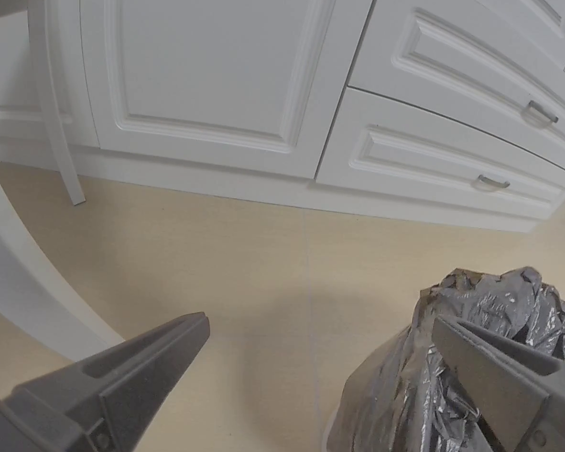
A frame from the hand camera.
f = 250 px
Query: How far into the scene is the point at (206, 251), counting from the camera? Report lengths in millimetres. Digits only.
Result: 411
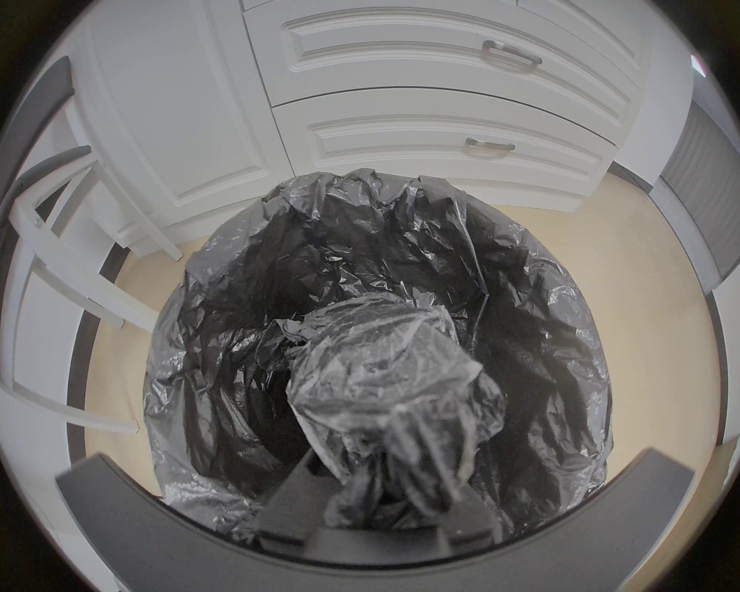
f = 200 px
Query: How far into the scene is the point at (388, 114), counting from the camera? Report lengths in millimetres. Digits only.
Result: 266
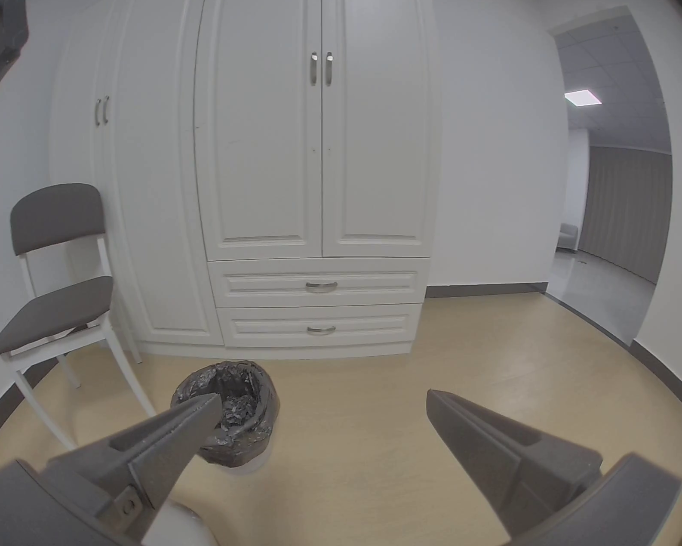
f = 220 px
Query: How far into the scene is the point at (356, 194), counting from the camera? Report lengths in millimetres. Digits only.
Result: 684
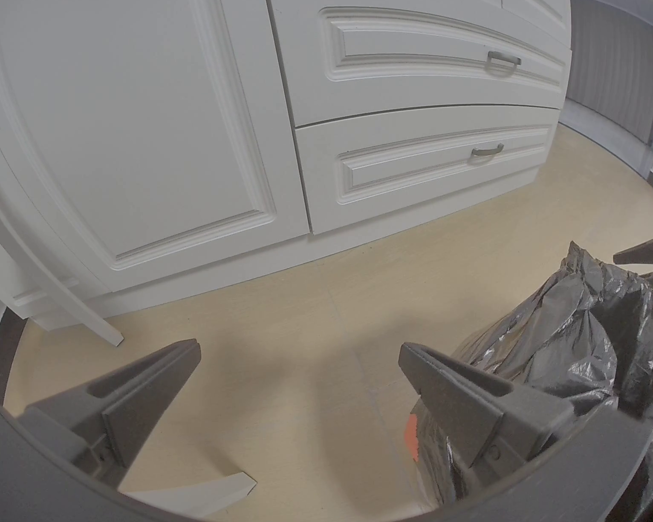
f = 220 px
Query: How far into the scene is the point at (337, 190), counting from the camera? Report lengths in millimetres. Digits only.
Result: 332
